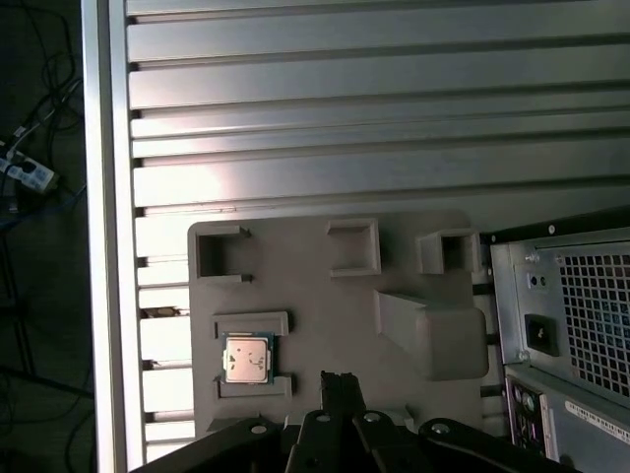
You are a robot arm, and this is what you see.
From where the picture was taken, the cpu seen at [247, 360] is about 0.281 meters away.
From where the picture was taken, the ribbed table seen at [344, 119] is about 0.314 meters away.
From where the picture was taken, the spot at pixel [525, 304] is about 0.286 meters away.
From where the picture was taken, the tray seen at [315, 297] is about 0.298 meters away.
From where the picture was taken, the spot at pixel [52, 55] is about 1.149 meters away.
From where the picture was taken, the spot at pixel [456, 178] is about 0.313 meters away.
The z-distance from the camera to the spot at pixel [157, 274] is 0.304 meters.
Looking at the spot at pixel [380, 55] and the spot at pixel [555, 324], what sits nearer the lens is the spot at pixel [555, 324].
